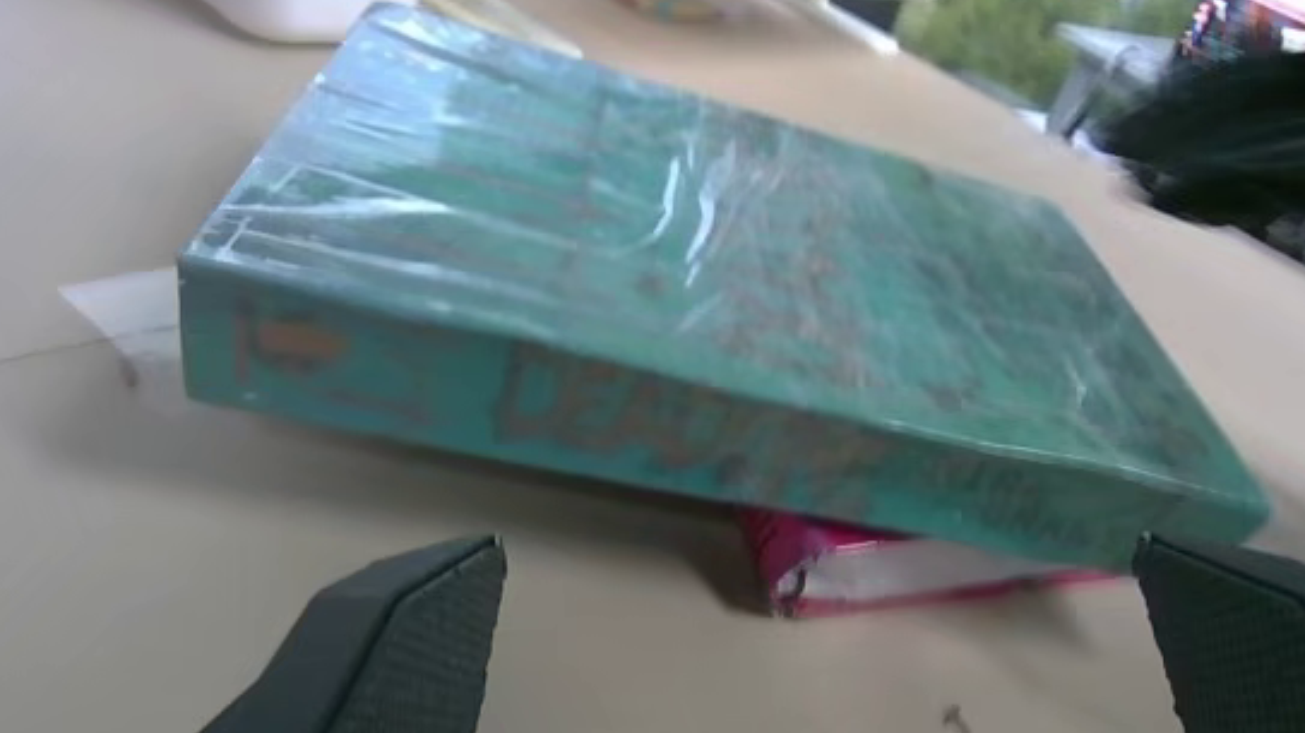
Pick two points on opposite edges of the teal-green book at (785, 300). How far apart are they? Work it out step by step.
Physical span ~ 23.5 cm
Edge pixels: (233, 190), (1183, 380)
Span in pixels = sqrt((1183 - 233)**2 + (380 - 190)**2) = 969 px
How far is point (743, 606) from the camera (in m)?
0.221
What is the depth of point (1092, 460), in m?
0.210
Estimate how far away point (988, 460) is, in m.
0.203
